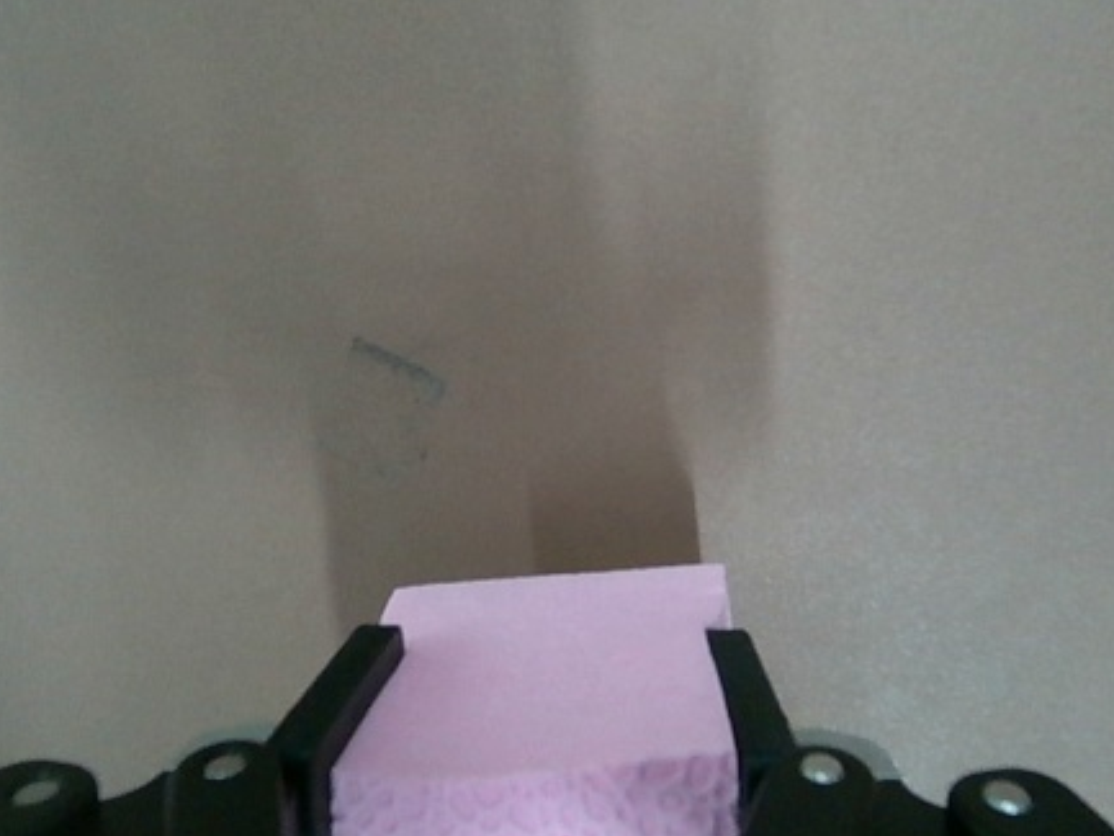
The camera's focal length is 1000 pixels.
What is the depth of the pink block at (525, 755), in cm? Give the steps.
Actual size: about 4.7 cm
Edges: (343, 757), (732, 753)
Apparent size = sqrt((732 - 343)^2 + (757 - 753)^2) = 389 px
Depth = focal length * actual size / apparent size = 1000 * 4.7 / 389 = 12.1 cm
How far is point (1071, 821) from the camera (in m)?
0.103
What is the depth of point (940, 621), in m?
0.197
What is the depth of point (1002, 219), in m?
0.184
